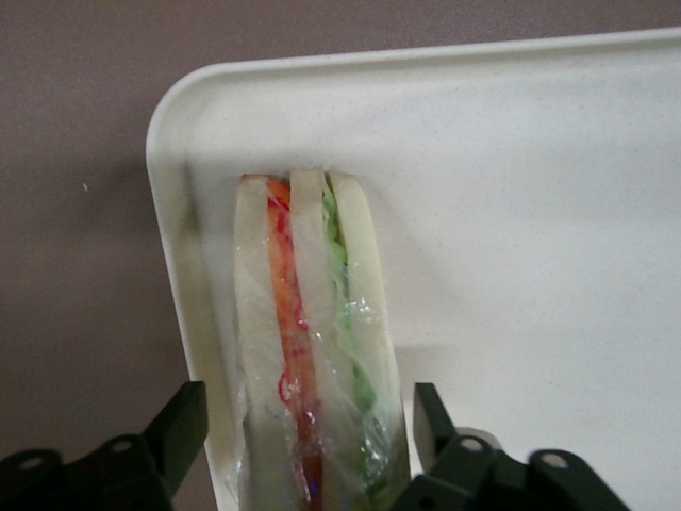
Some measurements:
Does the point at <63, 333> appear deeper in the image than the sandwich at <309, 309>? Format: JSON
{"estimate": true}

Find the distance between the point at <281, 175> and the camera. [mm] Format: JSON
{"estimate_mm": 166}

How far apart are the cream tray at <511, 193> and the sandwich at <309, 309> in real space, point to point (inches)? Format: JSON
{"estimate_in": 3.8}

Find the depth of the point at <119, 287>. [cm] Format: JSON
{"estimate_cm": 18.1}

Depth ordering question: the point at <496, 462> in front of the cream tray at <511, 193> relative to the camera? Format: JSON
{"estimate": true}

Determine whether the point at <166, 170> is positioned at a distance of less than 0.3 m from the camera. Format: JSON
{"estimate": true}

